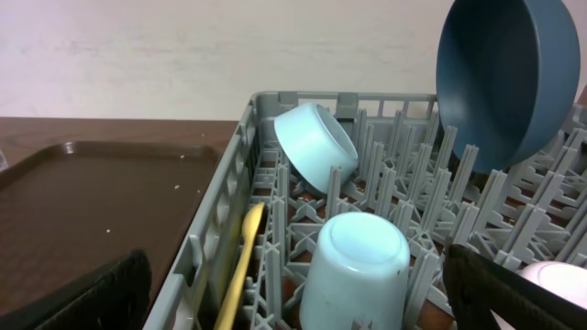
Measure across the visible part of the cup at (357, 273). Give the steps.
Actual span ≈ 5.9 cm
Opposite edges: (310, 268), (406, 279)
Span in pixels = √((406 − 310)² + (279 − 268)²) = 97 px
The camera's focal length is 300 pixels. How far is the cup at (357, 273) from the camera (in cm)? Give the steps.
Distance = focal length × actual span / span in pixels = 300 × 5.9 / 97 = 18.2 cm
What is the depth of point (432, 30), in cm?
52.7
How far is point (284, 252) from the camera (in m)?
0.274
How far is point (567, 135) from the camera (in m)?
0.445
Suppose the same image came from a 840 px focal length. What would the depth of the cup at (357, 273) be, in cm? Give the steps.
Distance = focal length × actual span / span in pixels = 840 × 5.9 / 97 = 51.1 cm
